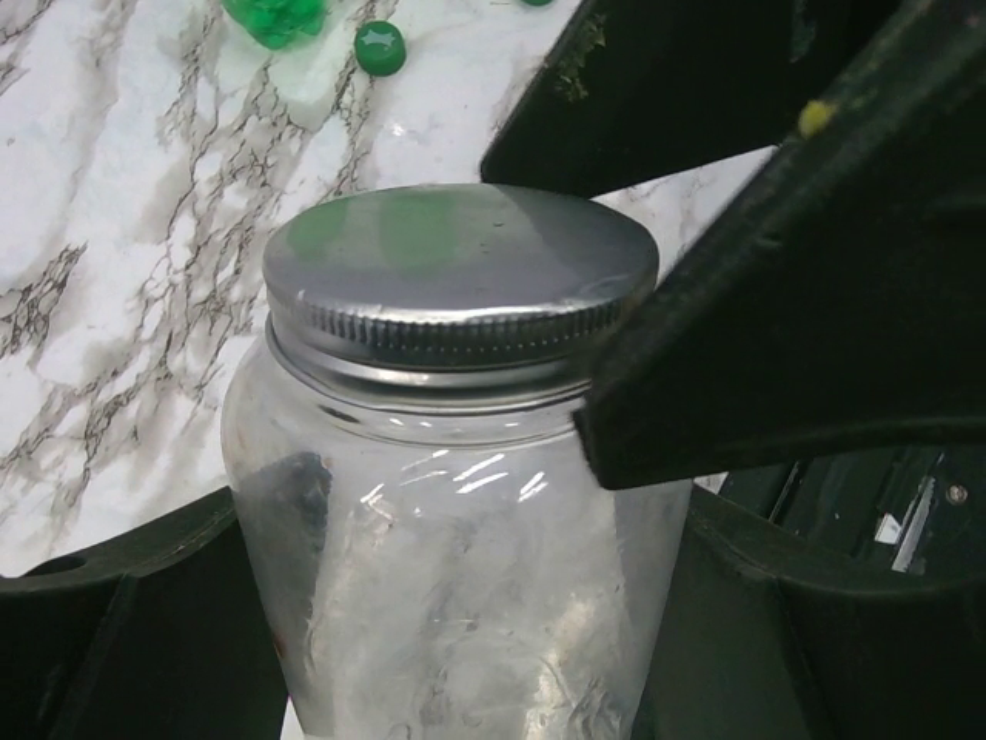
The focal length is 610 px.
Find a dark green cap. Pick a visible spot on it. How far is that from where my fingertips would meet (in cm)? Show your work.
Where the fingertips would meet: at (471, 453), depth ≈ 14.9 cm
Dark green cap: at (381, 53), depth ≈ 35.4 cm
Ahead = object depth − fingertip depth = 35.4 − 14.9 = 20.5 cm
Right of the fingertips ≈ -6.2 cm
Down from the fingertips ≈ -21.0 cm
Total distance = √(ahead² + right² + down²) = √(20.5² + (-6.2)² + (-21.0)²) = 30.0 cm
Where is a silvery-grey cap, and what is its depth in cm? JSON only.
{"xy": [429, 285], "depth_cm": 6.4}
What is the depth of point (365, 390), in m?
0.066
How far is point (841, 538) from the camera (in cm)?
32.4
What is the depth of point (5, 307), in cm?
33.2
